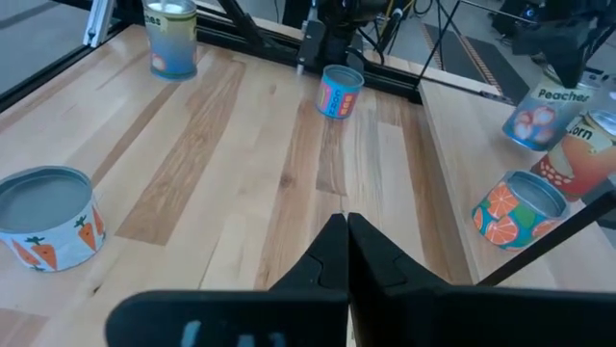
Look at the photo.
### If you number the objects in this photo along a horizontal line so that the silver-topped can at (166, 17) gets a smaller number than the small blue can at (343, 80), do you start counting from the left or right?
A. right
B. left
B

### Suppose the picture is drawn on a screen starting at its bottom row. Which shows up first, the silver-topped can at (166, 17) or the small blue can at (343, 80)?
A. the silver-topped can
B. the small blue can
B

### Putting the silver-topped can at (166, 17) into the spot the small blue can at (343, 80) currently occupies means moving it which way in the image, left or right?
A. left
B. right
B

